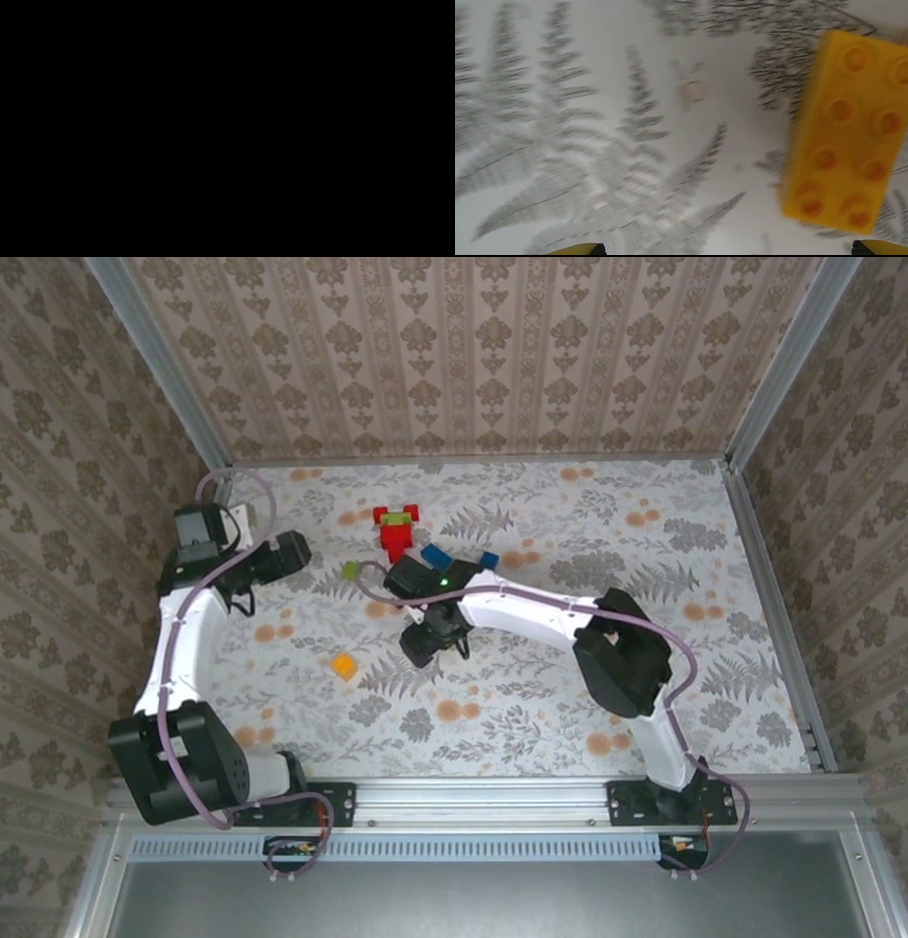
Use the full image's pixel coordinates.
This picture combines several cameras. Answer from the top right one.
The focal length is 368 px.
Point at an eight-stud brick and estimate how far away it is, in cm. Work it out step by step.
Pixel: (854, 141)
Edge pixels: (825, 226), (878, 39)
Size in the image = √((878 − 825)² + (226 − 39)²) = 194 px
Actual size ≈ 6.3 cm
Distance = focal length × actual size ÷ size in the image = 368 × 6.3 ÷ 194 = 12.0 cm
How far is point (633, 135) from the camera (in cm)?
13.8
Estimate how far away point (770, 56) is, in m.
0.132
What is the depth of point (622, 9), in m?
0.130
